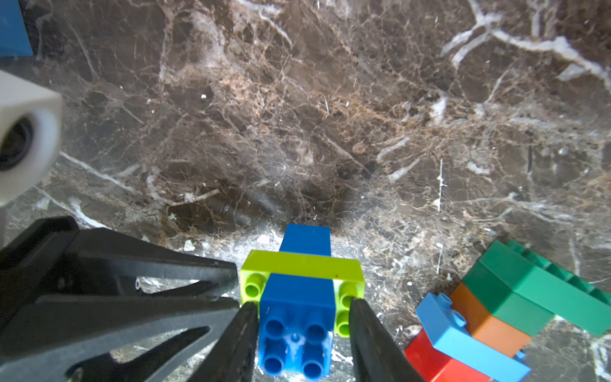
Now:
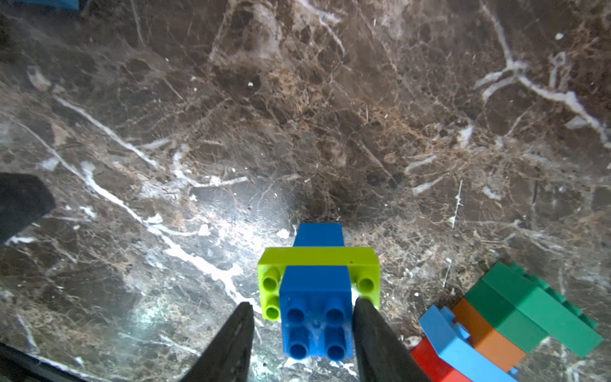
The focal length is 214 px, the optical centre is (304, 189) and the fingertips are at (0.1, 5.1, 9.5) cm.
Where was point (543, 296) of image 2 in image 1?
[543, 275]
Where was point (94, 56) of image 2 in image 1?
[56, 97]
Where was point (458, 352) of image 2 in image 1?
[454, 341]
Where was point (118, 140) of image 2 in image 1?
[95, 173]
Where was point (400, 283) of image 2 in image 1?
[391, 274]
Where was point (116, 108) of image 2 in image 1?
[86, 143]
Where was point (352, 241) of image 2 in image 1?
[333, 238]
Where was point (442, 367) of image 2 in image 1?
[439, 357]
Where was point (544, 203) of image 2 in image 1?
[543, 170]
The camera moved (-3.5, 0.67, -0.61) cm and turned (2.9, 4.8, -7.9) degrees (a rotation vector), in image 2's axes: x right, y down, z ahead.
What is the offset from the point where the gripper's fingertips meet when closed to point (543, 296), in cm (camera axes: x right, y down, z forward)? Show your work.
Same point in image 1: (543, 275)
Lens distortion: small
Corrected for the turn = (543, 275) rotated by (-2.9, -4.8, 7.9) degrees = (498, 309)
Disparity in x = 498 − 543 = -45 px
Pixels from centre = 498 − 304 = 194 px
Depth = (focal length × move right − pixels from centre × move ahead) ÷ disparity = (214 × (-3.5) − 194 × (-0.61)) ÷ (-45) = (-749 − (-118.34)) ÷ (-45) = -630.66 ÷ (-45) = 14.0 cm
Right of the camera ≈ 15.6 cm
Down from the camera ≈ 6.5 cm
Offset = (right, down, depth) − fingertips = (15.6, 6.5, 14.0) − (0.1, 5.1, 9.5) = (15.5, 1.4, 4.5) cm
Between the fingers? no
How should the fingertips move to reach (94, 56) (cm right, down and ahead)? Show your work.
Same point in image 1: (56, 97)
Lens distortion: small
Corrected for the turn = (56, 97) rotated by (-2.9, -4.8, 7.9) degrees = (33, 64)
Disparity in x = 33 − 94 = -61 px
Pixels from centre = 33 − 304 = -271 px
Depth = (focal length × move right − pixels from centre × move ahead) ÷ disparity = (214 × (-3.5) − (-271) × (-0.61)) ÷ (-61) = (-749 − 165.31) ÷ (-61) = -914.31 ÷ (-61) = 15.0 cm
Right of the camera ≈ -14.8 cm
Down from the camera ≈ -8.7 cm
Offset = (right, down, depth) − fingertips = (-14.8, -8.7, 15.0) − (0.1, 5.1, 9.5) = (-14.9, -13.8, 5.5) cm
Between the fingers? no
